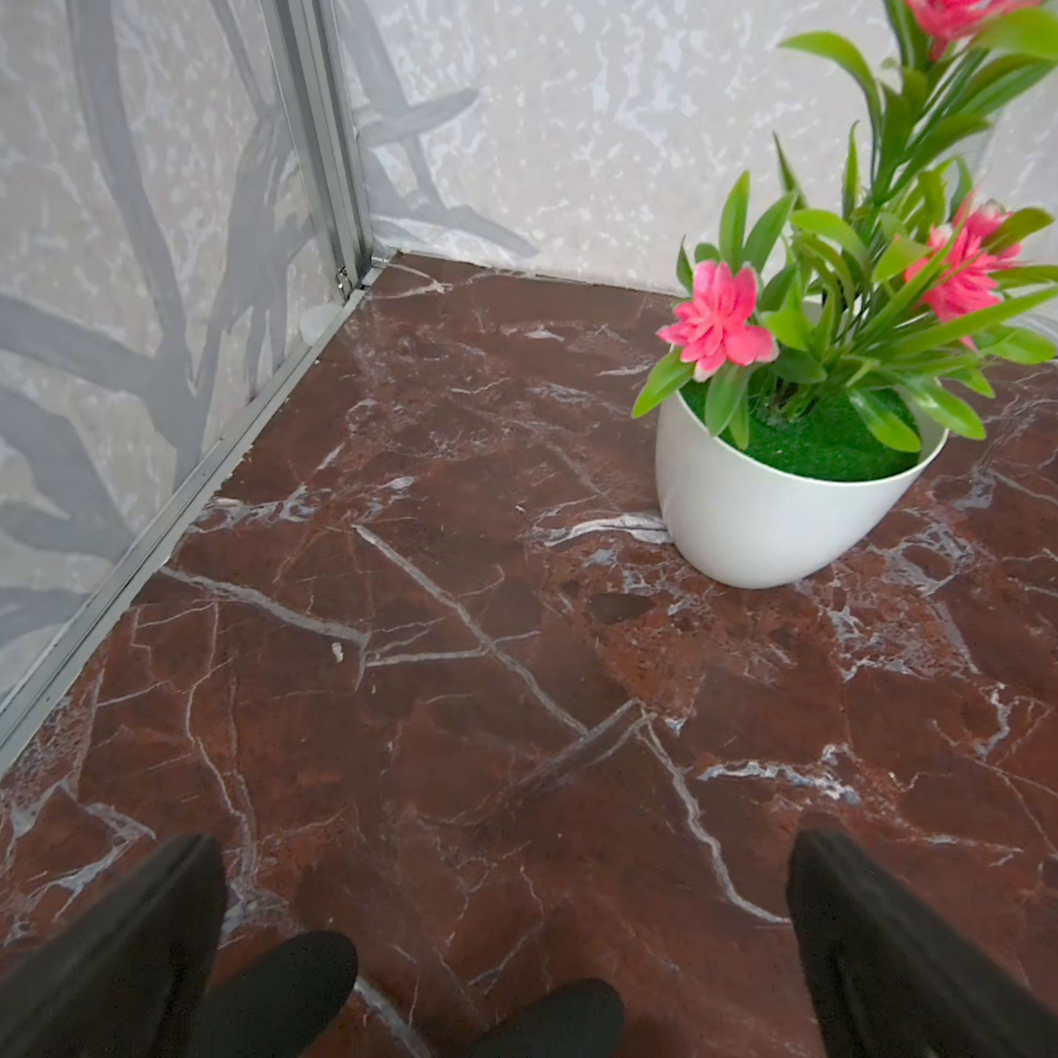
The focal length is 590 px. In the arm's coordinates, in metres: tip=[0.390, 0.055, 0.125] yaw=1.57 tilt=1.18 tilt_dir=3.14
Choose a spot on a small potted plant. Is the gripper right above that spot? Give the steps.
Small potted plant: at (869, 368)
Spot straight below the gripper: (504, 961)
Error right in the image: about 0.107 m
Error up in the image: about 0.120 m
Image right, in the arm's axes = (cos(yaw), sin(yaw)) = (cos(1.57), sin(1.57)) = (0.001, 1.000)
Image up, in the arm's axes = (-sin(yaw), cos(yaw)) = (-1.000, 0.001)
Move = error right * image right + error up * image up = 0.107 * (0.001, 1.000) + 0.120 * (-1.000, 0.001) = (-0.120, 0.107) m
New position = tip + move = (0.390, 0.055) + (-0.120, 0.107) = (0.270, 0.162) m
Length of the move = sqrt((-0.120)^2 + 0.107^2) = 0.161 m
Lined up (within 0.02 m)? 0.161 >= 0.02, so no
